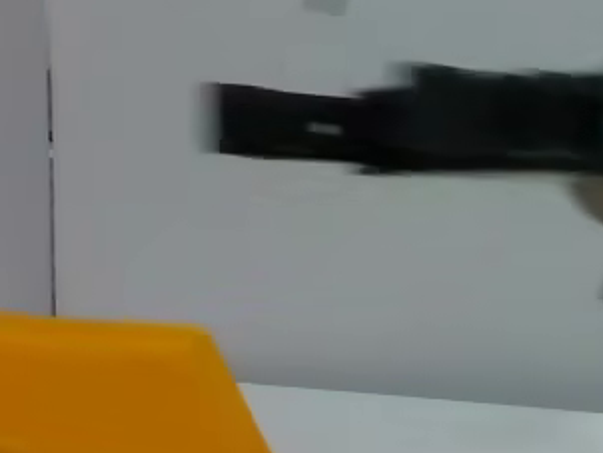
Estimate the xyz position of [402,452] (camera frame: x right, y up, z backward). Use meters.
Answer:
(0.058, -0.129, -0.699)

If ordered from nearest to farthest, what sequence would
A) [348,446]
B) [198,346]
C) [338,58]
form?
1. [198,346]
2. [348,446]
3. [338,58]

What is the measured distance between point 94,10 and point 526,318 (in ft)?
1.206

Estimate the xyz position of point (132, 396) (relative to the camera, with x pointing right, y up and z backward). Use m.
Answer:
(-0.066, -0.066, -0.484)

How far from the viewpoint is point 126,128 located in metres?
0.865

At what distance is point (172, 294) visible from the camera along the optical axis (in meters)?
0.874

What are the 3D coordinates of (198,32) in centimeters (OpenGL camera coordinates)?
(-7.1, 13.5, -84.4)

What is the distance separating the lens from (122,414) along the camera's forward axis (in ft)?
1.595

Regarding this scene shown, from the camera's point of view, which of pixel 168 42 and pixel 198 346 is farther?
pixel 168 42

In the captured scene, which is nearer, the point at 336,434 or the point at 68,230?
the point at 336,434

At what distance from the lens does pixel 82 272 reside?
887mm

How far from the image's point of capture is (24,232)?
0.857m

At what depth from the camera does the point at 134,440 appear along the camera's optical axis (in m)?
0.486

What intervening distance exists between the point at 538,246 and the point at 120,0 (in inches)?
13.19

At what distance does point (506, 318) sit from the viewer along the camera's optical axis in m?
0.819

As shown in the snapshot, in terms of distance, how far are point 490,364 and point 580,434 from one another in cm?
11.3

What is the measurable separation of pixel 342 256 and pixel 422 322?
0.233 feet

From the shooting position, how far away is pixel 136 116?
862 millimetres

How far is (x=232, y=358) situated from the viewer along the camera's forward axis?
870mm

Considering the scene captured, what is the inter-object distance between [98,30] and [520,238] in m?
0.327

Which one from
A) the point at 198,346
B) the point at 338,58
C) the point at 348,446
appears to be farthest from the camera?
the point at 338,58

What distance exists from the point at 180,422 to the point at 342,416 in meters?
0.296
